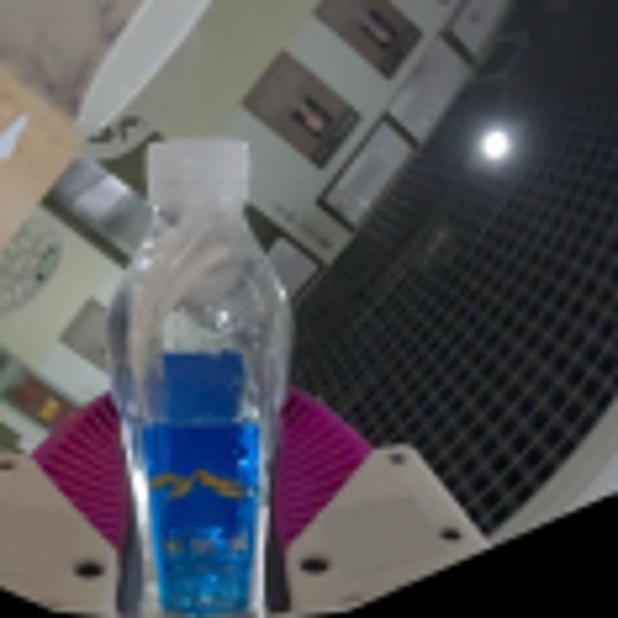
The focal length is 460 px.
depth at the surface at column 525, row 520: 1.33 m
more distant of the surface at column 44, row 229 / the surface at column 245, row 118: the surface at column 245, row 118
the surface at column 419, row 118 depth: 3.81 m
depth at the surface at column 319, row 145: 3.69 m
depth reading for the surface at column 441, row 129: 3.60 m
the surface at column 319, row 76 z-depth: 3.48 m
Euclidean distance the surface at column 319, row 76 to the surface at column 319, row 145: 0.58 m
